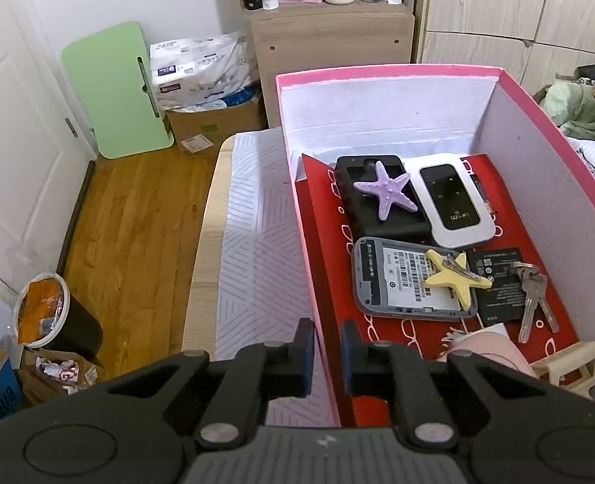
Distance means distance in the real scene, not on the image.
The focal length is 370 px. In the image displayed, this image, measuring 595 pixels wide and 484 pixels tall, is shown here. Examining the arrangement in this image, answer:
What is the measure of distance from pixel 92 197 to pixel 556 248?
1.534m

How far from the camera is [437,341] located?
0.230 m

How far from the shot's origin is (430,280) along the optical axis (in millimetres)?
238

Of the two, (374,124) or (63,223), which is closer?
(374,124)

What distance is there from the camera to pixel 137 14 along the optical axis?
1.001 meters

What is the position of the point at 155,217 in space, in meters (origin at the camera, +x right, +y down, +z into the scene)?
(-0.506, -0.085, 1.236)

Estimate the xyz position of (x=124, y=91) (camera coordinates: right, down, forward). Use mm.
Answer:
(-664, -562, 1197)

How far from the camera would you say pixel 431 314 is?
23.1 centimetres

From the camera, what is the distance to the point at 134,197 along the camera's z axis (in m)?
1.302

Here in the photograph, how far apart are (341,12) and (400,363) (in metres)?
0.974

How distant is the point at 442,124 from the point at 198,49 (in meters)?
0.959

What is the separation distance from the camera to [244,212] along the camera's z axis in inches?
12.70

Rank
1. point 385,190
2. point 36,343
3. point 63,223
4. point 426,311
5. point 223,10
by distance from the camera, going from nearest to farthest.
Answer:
1. point 426,311
2. point 385,190
3. point 36,343
4. point 223,10
5. point 63,223

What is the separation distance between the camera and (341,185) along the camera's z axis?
11.72 inches

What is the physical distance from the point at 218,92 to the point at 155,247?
1.816ft

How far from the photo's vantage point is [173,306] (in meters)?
1.041

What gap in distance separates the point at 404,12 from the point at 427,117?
73.8 centimetres

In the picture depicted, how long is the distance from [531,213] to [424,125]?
123 millimetres

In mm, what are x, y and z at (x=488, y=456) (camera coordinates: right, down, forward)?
(32, 37, 48)

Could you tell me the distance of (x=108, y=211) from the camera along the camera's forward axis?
128.3cm

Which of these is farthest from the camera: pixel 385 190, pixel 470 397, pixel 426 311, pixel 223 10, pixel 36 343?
pixel 223 10

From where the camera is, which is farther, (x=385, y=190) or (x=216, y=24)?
(x=216, y=24)

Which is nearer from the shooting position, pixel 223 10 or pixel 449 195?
pixel 449 195
